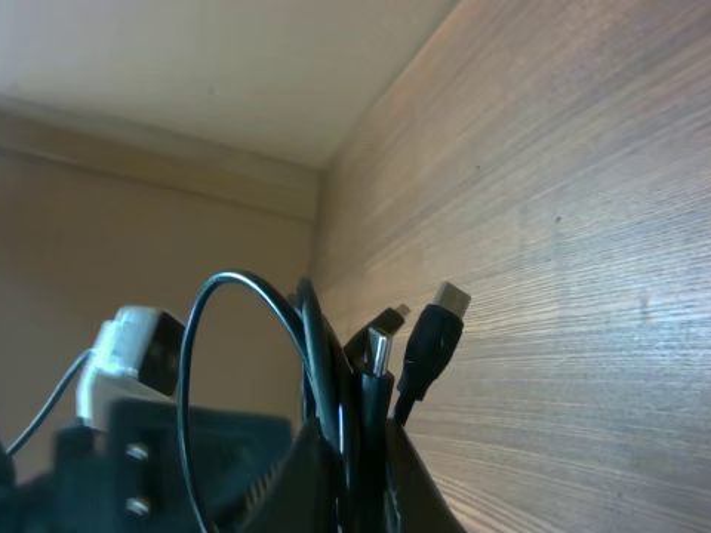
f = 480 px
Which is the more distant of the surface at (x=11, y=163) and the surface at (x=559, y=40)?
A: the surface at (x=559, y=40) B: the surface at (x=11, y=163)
B
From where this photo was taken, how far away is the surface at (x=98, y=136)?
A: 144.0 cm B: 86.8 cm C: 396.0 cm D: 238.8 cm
B
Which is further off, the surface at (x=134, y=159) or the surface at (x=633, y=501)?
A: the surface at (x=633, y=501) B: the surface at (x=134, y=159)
B
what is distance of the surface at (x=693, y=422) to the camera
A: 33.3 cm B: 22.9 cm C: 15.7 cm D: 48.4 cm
B
